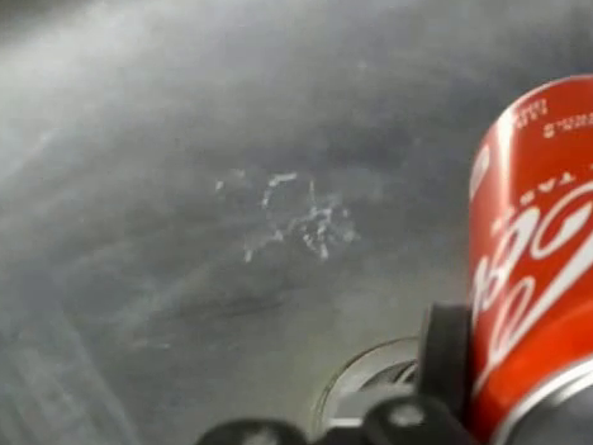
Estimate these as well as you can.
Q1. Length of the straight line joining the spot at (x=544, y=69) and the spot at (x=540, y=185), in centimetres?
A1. 14.1 centimetres.

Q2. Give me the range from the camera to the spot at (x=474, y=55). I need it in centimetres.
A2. 30.2 centimetres.

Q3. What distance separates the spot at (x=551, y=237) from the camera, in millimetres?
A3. 151 millimetres.

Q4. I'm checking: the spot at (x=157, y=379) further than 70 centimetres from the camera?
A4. No.

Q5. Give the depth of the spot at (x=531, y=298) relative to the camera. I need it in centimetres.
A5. 14.1 centimetres.

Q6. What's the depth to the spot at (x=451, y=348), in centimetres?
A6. 14.2 centimetres.

